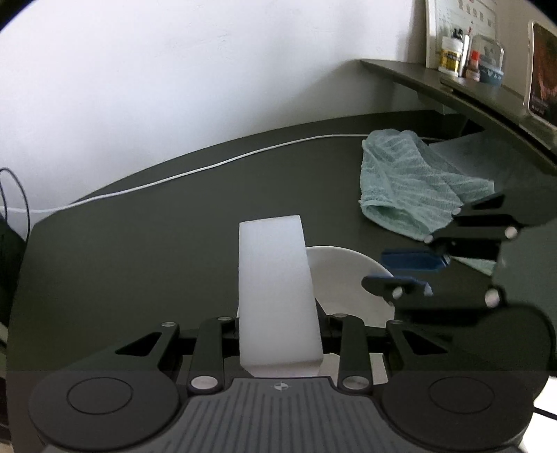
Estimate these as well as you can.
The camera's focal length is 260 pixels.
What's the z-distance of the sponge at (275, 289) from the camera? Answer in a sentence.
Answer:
The sponge at (275, 289) sits 10.2 cm from the camera.
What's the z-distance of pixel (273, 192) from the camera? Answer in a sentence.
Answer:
Pixel (273, 192) sits 32.0 cm from the camera.
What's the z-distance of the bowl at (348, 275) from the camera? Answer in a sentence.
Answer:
The bowl at (348, 275) sits 19.5 cm from the camera.
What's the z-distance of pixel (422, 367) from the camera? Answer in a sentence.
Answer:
Pixel (422, 367) sits 6.1 cm from the camera.
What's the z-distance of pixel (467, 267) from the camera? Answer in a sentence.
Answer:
Pixel (467, 267) sits 23.7 cm from the camera.
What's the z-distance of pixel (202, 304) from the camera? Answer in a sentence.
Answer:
Pixel (202, 304) sits 22.2 cm from the camera.
